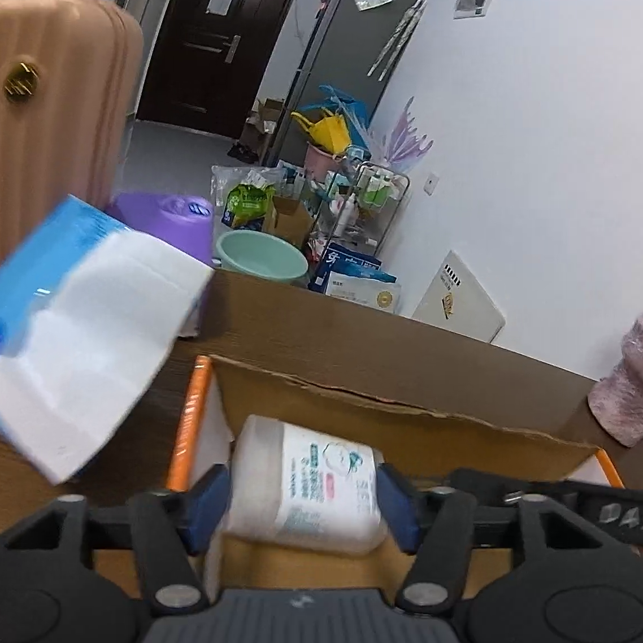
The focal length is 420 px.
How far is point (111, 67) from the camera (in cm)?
20.3
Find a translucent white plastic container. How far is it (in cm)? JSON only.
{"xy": [304, 487], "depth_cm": 20.7}
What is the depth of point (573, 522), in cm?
7.7
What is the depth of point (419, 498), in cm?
10.2
